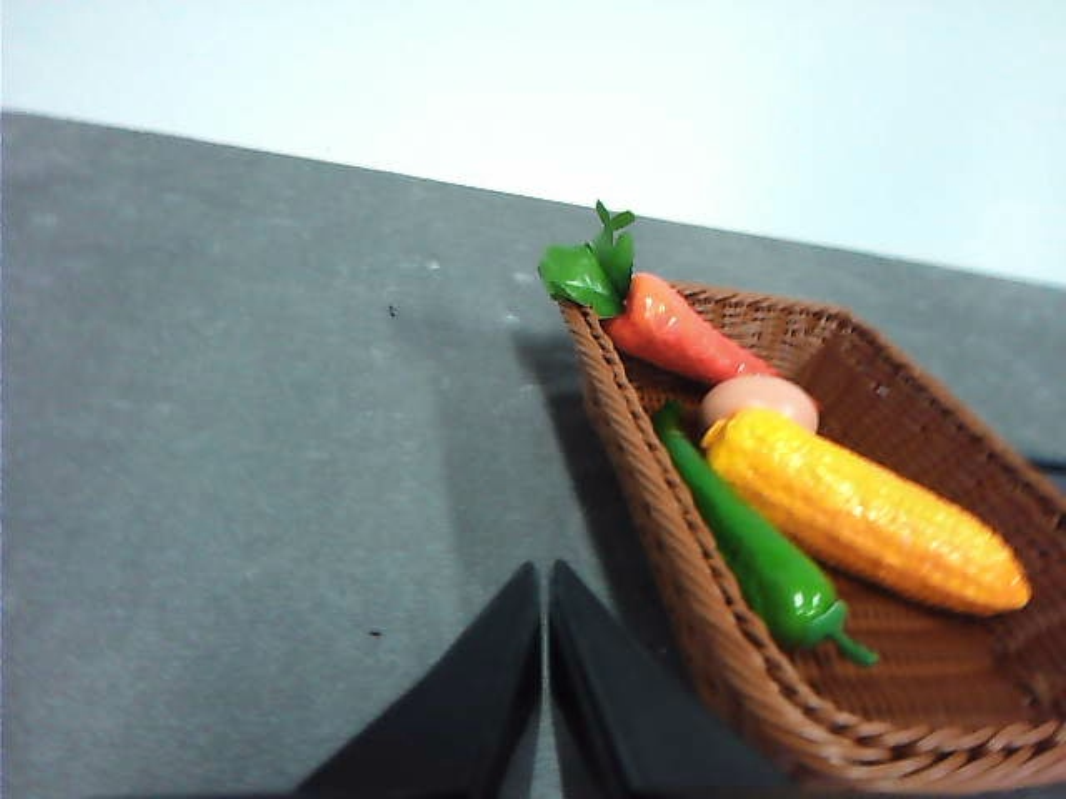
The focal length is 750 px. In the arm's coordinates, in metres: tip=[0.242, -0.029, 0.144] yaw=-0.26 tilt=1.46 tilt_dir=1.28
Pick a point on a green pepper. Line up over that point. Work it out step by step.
Green pepper: at (750, 540)
Spot straight below the gripper: below the image
Error right in the image ≈ 0.093 m
Error up in the image ≈ 0.131 m
Image right, in the arm's axes = (cos(yaw), sin(yaw)) = (cos(-0.26), sin(-0.26)) = (0.966, -0.257)
Image up, in the arm's axes = (-sin(yaw), cos(yaw)) = (0.257, 0.966)
Move = error right × image right + error up × image up = 0.093 × (0.966, -0.257) + 0.131 × (0.257, 0.966) = (0.124, 0.103) m
Target = tip + move = (0.242, -0.029) + (0.124, 0.103) = (0.366, 0.074) m
Distance to move = √(0.124² + 0.103²) = 0.161 m
Already lined up (within 0.02 m)? 0.161 ≥ 0.02, so no
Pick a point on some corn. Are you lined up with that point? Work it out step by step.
Corn: at (870, 508)
Spot straight below the gripper: below the image
Error right in the image ≈ 0.145 m
Error up in the image ≈ 0.155 m
Image right, in the arm's axes = (cos(yaw), sin(yaw)) = (cos(-0.26), sin(-0.26)) = (0.966, -0.257)
Image up, in the arm's axes = (-sin(yaw), cos(yaw)) = (0.257, 0.966)
Move = error right × image right + error up × image up = 0.145 × (0.966, -0.257) + 0.155 × (0.257, 0.966) = (0.180, 0.112) m
Target = tip + move = (0.242, -0.029) + (0.180, 0.112) = (0.422, 0.083) m
Distance to move = √(0.180² + 0.112²) = 0.212 m
Lined up (within 0.02 m)? 0.212 ≥ 0.02, so no
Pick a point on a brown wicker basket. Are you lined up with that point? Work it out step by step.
Brown wicker basket: at (933, 733)
Spot straight below the gripper: below the image
Error right in the image ≈ 0.112 m
Error up in the image ≈ 0.037 m
Image right, in the arm's axes = (cos(yaw), sin(yaw)) = (cos(-0.26), sin(-0.26)) = (0.966, -0.257)
Image up, in the arm's axes = (-sin(yaw), cos(yaw)) = (0.257, 0.966)
Move = error right × image right + error up × image up = 0.112 × (0.966, -0.257) + 0.037 × (0.257, 0.966) = (0.118, 0.007) m
Target = tip + move = (0.242, -0.029) + (0.118, 0.007) = (0.360, -0.022) m
Distance to move = √(0.118² + 0.007²) = 0.118 m
Lined up (within 0.02 m)? 0.118 ≥ 0.02, so no
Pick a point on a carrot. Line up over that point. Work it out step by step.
Carrot: at (675, 327)
Spot straight below the gripper: below the image
Error right in the image ≈ 0.076 m
Error up in the image ≈ 0.262 m
Image right, in the arm's axes = (cos(yaw), sin(yaw)) = (cos(-0.26), sin(-0.26)) = (0.966, -0.257)
Image up, in the arm's axes = (-sin(yaw), cos(yaw)) = (0.257, 0.966)
Move = error right × image right + error up × image up = 0.076 × (0.966, -0.257) + 0.262 × (0.257, 0.966) = (0.141, 0.234) m
Target = tip + move = (0.242, -0.029) + (0.141, 0.234) = (0.383, 0.205) m
Distance to move = √(0.141² + 0.234²) = 0.273 m
Already lined up (within 0.02 m)? 0.273 ≥ 0.02, so no
